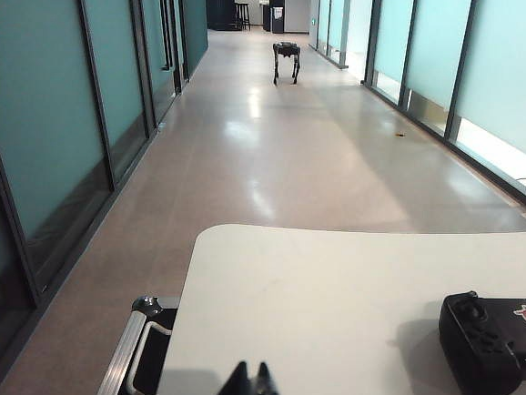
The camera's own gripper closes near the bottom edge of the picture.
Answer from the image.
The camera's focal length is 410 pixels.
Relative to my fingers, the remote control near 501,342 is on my right.
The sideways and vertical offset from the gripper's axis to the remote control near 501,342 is 8 in to the right and 8 in down.
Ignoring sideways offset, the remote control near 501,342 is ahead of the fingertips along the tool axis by 8 in.
